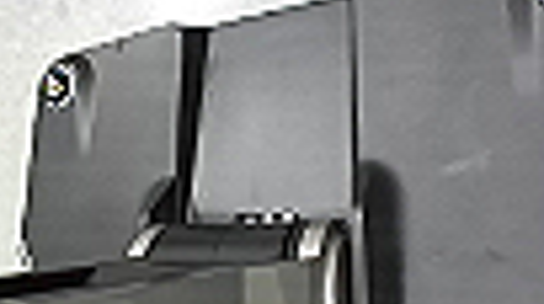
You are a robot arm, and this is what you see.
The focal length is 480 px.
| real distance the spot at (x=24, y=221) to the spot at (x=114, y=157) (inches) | 6.2 |
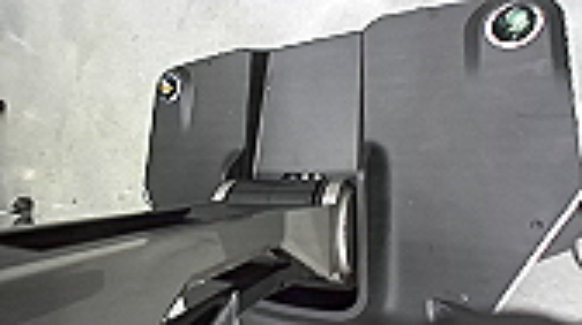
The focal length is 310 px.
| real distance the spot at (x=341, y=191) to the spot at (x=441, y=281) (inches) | 6.2 |
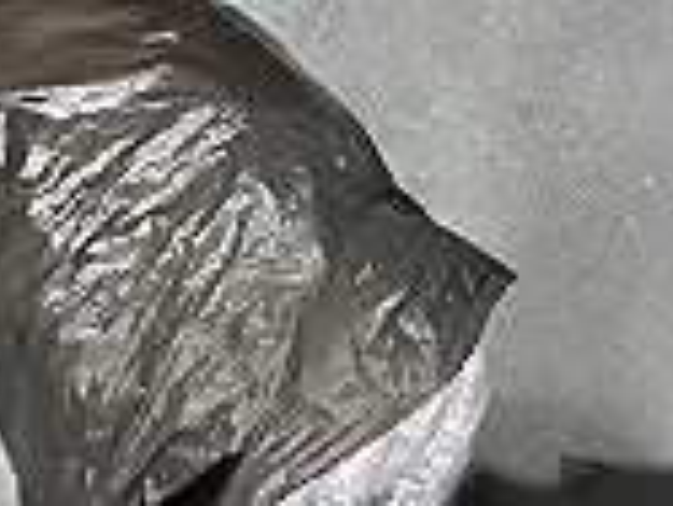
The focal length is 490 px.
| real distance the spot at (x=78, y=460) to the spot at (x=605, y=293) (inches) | 21.2 |
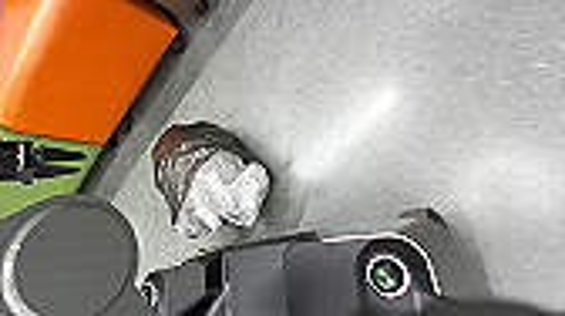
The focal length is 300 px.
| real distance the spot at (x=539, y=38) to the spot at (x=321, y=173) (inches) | 20.4 |
